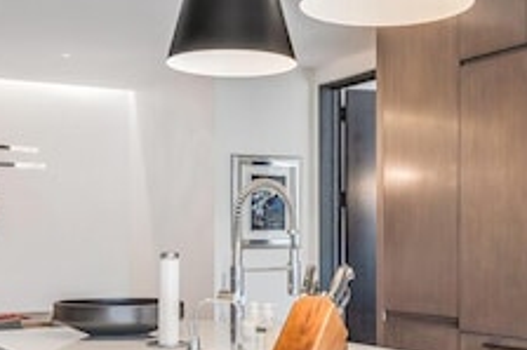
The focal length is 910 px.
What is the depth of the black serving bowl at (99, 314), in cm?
319.3
